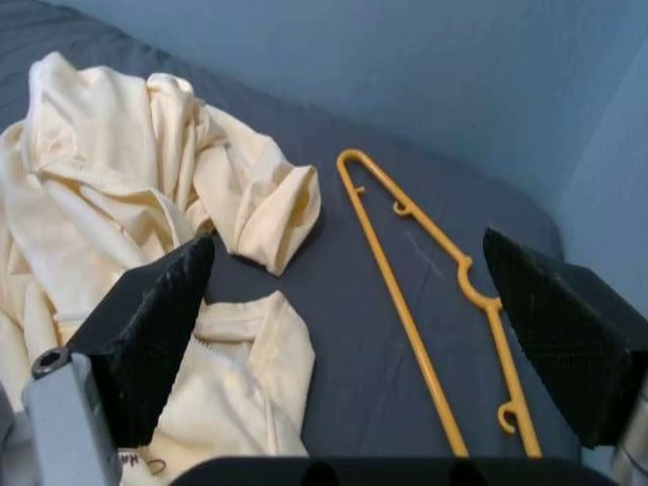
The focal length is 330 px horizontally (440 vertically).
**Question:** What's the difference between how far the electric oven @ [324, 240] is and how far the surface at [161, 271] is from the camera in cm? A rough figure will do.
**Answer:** I can't tell, because I don't see any electric oven.

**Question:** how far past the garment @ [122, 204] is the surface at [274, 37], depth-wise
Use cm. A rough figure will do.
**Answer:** 29 centimetres behind.

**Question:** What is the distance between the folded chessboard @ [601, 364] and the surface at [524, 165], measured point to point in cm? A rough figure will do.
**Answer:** There isn't a folded chessboard in this view.

